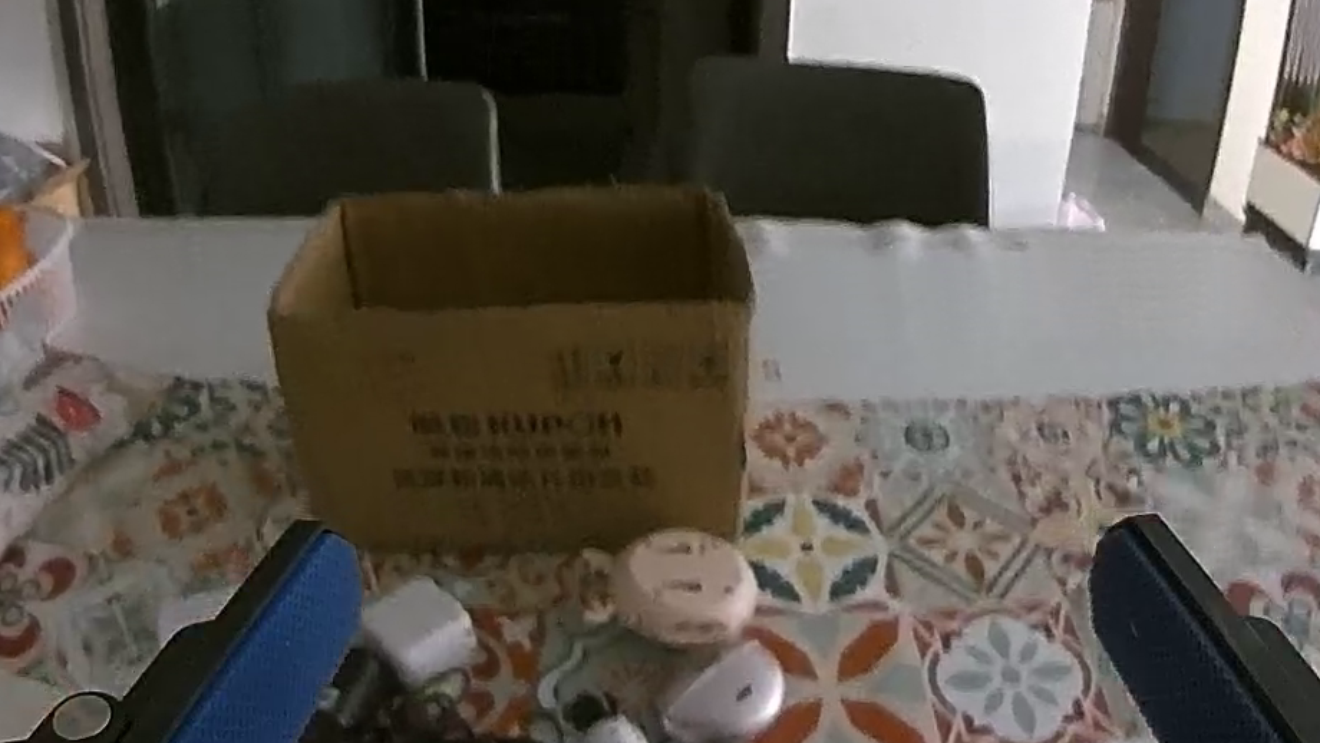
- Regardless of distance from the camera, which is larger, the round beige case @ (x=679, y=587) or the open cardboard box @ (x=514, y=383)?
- the open cardboard box
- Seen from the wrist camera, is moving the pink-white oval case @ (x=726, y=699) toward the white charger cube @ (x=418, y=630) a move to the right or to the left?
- left
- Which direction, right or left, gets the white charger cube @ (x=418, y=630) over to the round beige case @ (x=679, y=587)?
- right
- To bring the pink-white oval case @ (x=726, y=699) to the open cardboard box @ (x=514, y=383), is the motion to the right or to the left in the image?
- left
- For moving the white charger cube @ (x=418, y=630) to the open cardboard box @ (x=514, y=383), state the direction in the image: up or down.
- up
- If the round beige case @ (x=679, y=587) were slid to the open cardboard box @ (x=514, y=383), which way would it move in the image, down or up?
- up
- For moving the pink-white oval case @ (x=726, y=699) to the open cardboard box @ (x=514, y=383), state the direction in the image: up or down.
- up
